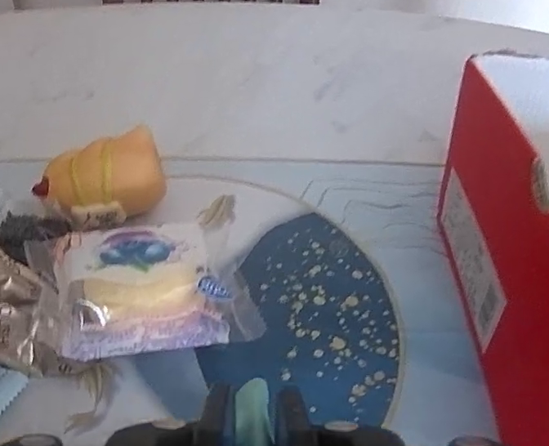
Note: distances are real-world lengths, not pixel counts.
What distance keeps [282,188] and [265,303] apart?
0.315 ft

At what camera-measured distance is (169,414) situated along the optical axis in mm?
255

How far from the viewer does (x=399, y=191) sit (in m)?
0.380

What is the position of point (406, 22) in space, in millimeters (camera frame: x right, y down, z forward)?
(136, -207, 595)

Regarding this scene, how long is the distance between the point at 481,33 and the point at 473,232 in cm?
37.7

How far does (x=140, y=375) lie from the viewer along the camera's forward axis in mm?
271

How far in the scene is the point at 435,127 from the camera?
440 mm

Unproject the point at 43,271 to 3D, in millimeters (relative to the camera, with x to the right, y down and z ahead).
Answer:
(-109, 22, 274)

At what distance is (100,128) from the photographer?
434mm

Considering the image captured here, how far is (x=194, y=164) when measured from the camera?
0.400 m

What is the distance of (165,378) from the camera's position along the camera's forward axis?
0.887 ft

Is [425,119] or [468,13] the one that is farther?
[468,13]

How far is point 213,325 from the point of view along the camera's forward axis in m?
0.268

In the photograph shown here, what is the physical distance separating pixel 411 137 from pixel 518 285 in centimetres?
21.2

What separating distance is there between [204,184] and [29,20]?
1.243 feet

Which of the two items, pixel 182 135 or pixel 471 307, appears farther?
pixel 182 135

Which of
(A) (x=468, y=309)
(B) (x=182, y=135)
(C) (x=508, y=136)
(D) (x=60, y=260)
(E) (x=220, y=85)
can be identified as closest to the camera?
(C) (x=508, y=136)

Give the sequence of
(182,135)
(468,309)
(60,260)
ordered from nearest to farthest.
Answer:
(60,260), (468,309), (182,135)

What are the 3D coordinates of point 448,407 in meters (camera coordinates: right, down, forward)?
(0.079, 0.082, 0.259)

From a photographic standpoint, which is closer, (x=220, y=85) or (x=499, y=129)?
(x=499, y=129)

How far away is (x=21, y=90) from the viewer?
19.23 inches

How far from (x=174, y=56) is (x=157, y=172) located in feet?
0.737

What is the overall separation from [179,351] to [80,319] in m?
0.054
